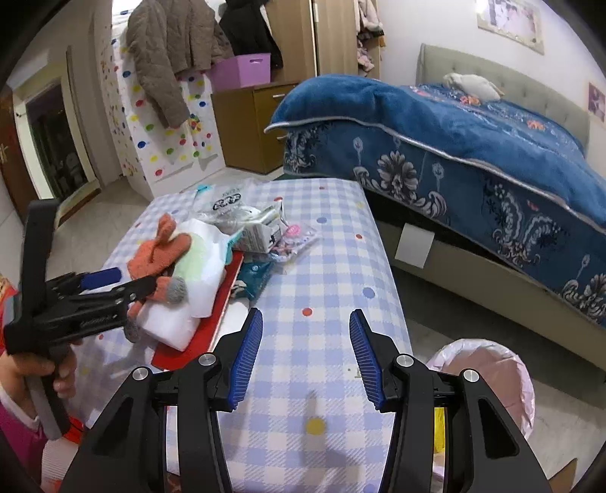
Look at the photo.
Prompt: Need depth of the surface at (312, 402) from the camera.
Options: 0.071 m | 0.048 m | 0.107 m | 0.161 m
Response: 0.161 m

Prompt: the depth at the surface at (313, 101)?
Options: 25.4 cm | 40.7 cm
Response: 40.7 cm

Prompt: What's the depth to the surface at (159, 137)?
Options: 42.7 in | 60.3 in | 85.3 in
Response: 42.7 in

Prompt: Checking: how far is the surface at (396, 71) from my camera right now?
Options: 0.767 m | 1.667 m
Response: 1.667 m

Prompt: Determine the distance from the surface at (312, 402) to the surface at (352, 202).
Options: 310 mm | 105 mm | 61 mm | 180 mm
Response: 310 mm

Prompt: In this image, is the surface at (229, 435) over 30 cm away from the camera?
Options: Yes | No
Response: No

